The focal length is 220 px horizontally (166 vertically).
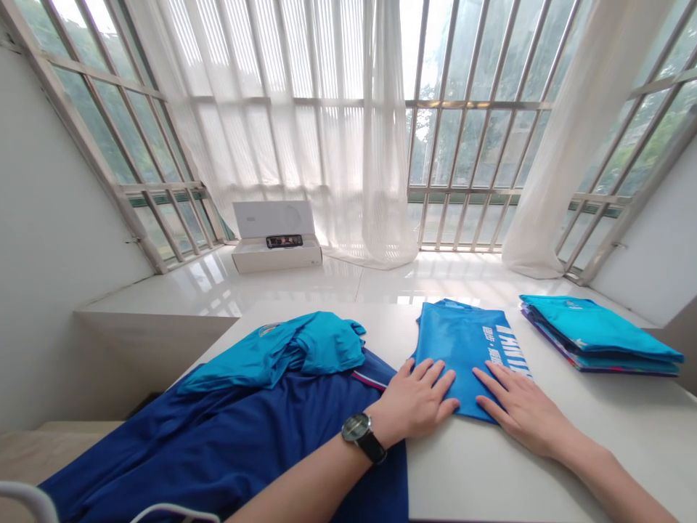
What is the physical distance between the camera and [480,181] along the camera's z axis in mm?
979

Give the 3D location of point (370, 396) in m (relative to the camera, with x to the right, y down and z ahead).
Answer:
(0.037, 0.295, 0.372)

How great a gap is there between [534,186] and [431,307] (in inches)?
33.28

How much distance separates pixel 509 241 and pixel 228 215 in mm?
1430

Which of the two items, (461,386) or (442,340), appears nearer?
(461,386)

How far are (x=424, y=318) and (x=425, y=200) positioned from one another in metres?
0.804

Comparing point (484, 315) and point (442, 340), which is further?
point (484, 315)

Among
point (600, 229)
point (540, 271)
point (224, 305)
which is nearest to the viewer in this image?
point (600, 229)

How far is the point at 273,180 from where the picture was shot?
1.131 metres

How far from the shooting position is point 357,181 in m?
1.017

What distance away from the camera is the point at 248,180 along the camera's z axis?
1143 mm

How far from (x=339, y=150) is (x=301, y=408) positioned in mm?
1094

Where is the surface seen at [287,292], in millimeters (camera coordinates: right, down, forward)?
(-404, 277, 1622)

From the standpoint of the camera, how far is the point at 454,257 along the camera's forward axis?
1188 mm

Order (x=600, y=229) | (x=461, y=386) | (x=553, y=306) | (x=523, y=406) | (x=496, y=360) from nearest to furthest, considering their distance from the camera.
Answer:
(x=523, y=406), (x=461, y=386), (x=496, y=360), (x=553, y=306), (x=600, y=229)

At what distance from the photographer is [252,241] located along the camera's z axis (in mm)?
1164

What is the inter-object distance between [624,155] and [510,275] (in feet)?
2.162

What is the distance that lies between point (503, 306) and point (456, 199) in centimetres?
70.2

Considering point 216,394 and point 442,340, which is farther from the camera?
point 442,340

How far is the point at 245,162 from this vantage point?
1.089 metres

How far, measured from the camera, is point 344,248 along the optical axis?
47.31 inches

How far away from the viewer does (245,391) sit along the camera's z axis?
0.383 meters

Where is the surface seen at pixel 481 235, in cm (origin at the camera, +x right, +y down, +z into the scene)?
(72.9, -18.7, 113.4)
